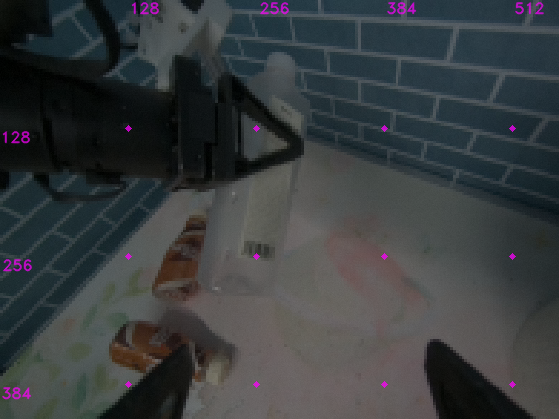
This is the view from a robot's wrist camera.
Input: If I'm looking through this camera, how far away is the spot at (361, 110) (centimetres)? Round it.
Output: ~43cm
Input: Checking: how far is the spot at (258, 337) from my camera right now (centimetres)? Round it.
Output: ~36cm
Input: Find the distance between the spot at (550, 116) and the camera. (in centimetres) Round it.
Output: ~26cm
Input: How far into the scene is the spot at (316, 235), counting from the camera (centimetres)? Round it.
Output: ~42cm
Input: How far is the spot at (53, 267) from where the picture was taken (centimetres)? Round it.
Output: ~52cm
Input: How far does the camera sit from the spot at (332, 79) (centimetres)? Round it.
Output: ~42cm
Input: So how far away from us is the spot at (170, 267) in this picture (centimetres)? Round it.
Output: ~40cm
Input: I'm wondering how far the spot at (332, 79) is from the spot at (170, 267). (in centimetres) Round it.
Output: ~41cm
